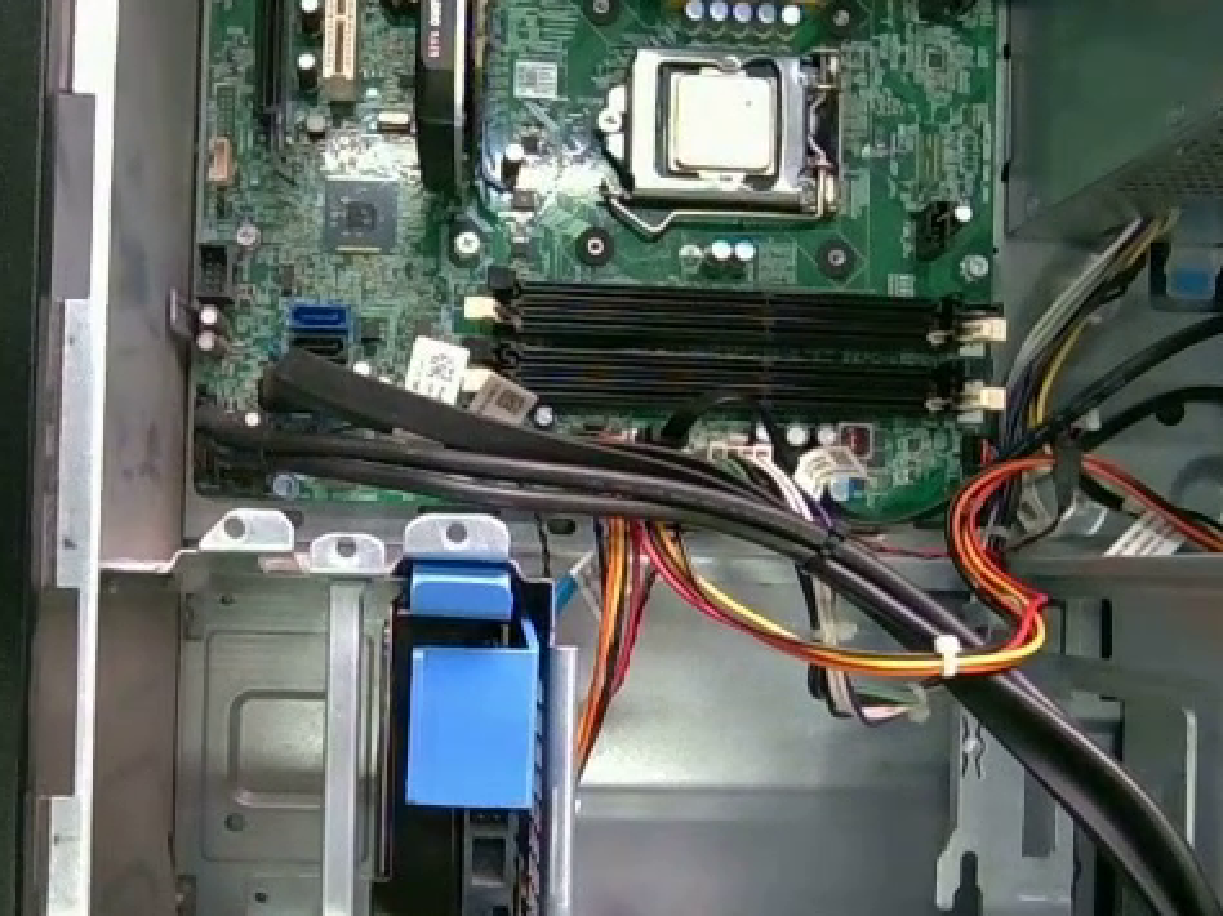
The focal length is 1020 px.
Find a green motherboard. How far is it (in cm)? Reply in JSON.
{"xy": [318, 205], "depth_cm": 30.8}
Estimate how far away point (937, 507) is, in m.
0.30
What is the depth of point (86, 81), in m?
0.16
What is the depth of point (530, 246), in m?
0.31
